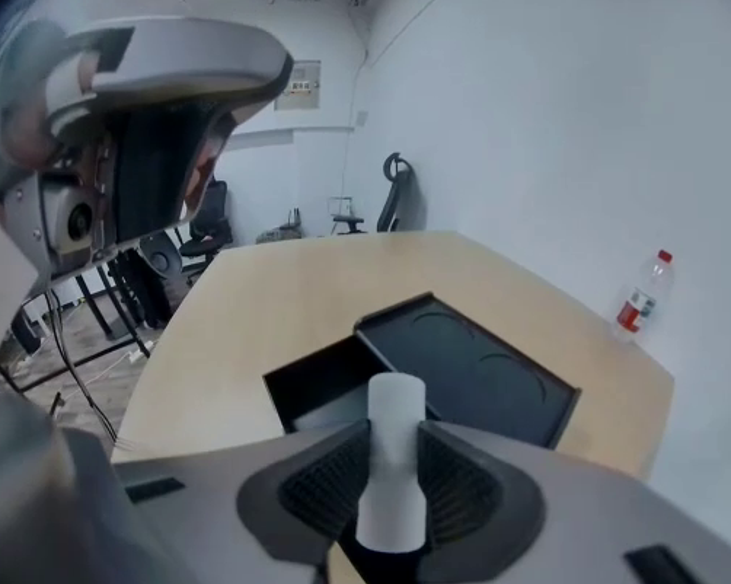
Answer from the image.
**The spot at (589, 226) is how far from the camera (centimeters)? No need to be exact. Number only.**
40

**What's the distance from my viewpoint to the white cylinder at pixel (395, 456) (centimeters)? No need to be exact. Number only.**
9

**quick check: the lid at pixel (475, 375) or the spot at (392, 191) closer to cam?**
lid at pixel (475, 375)

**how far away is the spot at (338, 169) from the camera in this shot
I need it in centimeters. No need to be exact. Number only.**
246

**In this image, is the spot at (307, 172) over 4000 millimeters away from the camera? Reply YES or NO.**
NO

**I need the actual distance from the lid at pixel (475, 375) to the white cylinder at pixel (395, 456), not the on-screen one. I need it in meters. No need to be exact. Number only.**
0.15

